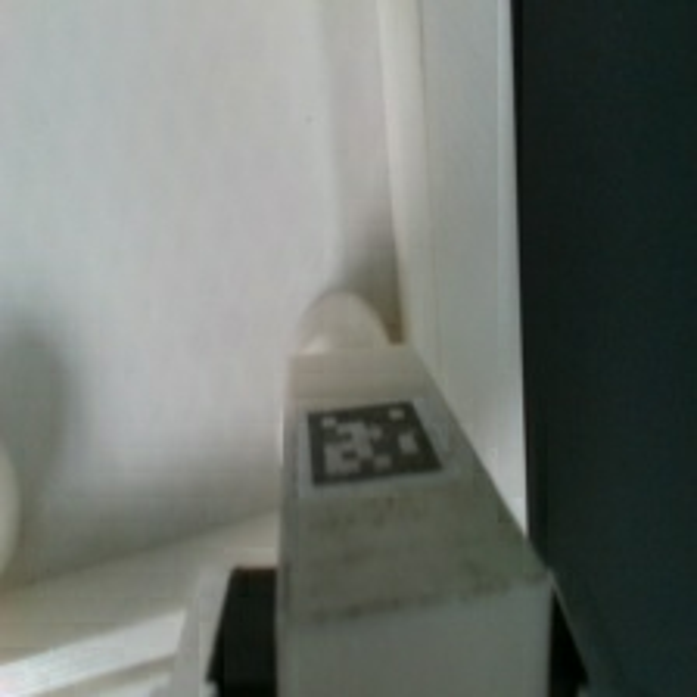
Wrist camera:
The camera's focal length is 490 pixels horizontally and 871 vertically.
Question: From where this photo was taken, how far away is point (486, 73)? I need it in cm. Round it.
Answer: Approximately 11 cm.

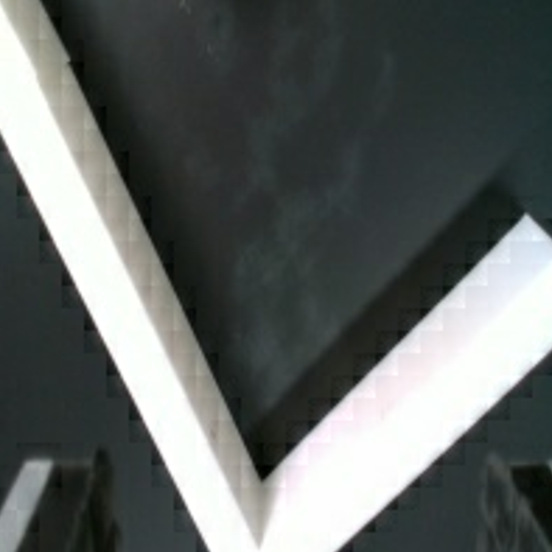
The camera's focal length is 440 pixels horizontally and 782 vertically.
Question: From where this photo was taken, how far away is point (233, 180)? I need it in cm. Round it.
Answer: Approximately 20 cm.

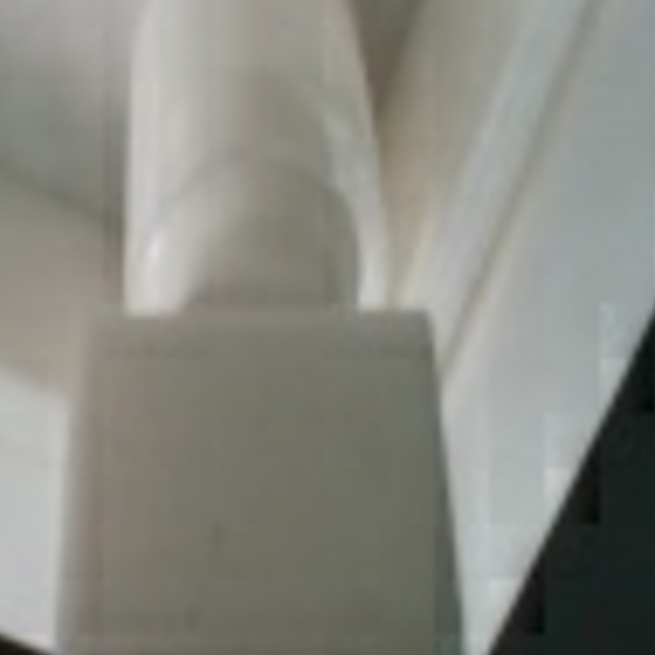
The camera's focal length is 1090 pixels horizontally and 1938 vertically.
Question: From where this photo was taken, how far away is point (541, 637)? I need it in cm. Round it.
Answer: Approximately 20 cm.

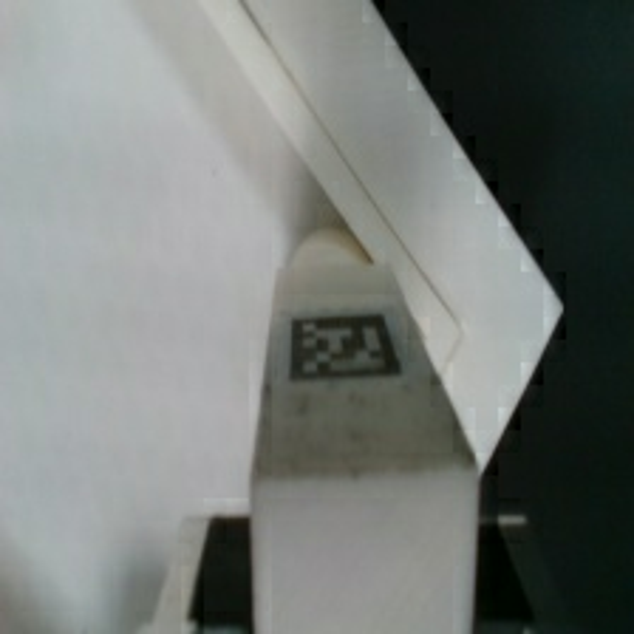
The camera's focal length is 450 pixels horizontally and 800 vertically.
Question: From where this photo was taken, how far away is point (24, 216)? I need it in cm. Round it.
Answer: Approximately 14 cm.

